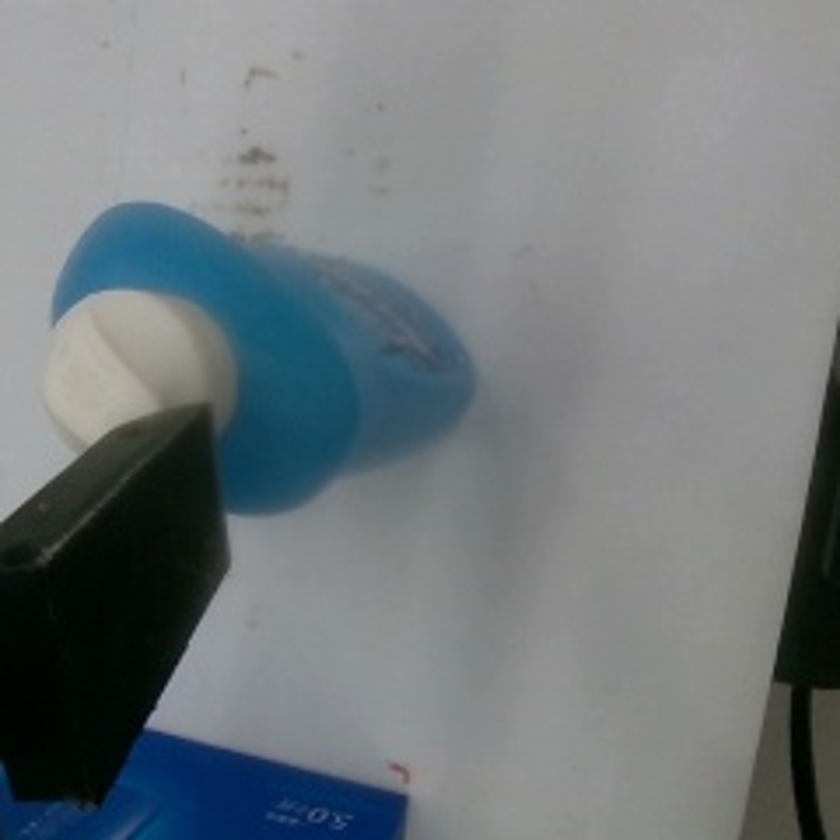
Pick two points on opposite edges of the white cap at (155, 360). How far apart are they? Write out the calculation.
Real size ≈ 3.1 cm
Edge pixels: (44, 378), (227, 350)
Size in pixels = √((227 - 44)² + (378 - 350)²) = 185 px
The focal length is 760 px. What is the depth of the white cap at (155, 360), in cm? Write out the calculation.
Distance from the camera = focal length · real size / size in pixels = 760 · 3.1 / 185 = 12.7 cm
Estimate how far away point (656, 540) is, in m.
0.305
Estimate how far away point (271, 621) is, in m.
0.339
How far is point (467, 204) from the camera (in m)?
0.304
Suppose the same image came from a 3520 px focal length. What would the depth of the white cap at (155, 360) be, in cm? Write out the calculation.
Distance from the camera = focal length · real size / size in pixels = 3520 · 3.1 / 185 = 59.0 cm
